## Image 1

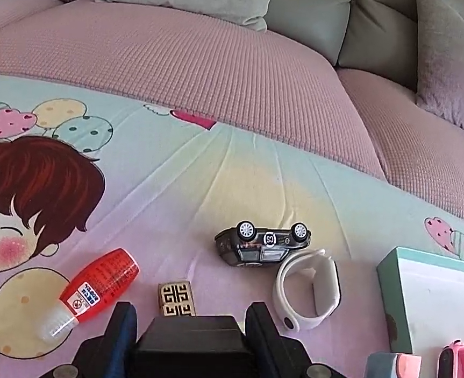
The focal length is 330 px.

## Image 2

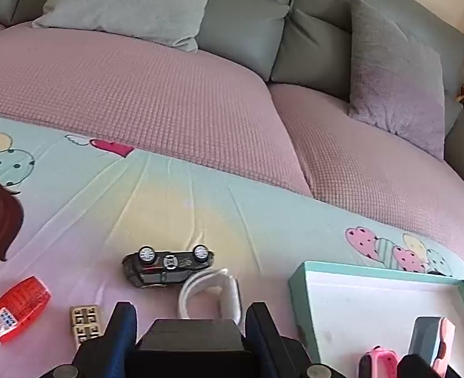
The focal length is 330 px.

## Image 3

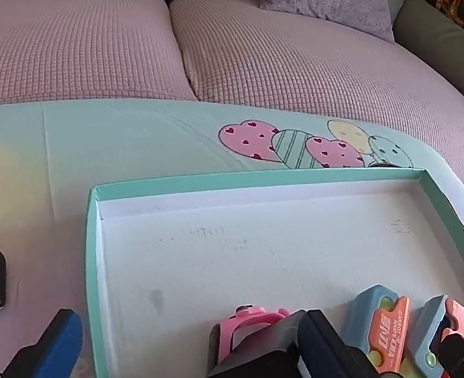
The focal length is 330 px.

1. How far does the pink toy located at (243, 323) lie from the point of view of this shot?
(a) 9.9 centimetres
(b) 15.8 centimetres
b
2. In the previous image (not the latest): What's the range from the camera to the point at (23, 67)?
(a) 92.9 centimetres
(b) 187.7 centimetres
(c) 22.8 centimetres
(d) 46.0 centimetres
d
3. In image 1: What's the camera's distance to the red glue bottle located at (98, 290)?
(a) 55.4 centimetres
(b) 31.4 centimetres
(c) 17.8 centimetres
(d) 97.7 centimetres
c
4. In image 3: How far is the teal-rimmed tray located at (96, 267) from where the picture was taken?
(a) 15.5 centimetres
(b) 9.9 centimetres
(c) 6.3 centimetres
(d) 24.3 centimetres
a
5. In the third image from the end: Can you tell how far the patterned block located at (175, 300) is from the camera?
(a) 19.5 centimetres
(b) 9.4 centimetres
a
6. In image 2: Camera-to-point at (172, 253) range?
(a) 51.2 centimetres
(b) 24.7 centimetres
b
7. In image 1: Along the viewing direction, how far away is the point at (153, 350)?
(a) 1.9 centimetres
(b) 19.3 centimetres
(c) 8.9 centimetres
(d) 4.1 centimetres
c
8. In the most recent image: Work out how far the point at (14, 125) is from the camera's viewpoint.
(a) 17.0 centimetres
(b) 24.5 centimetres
b
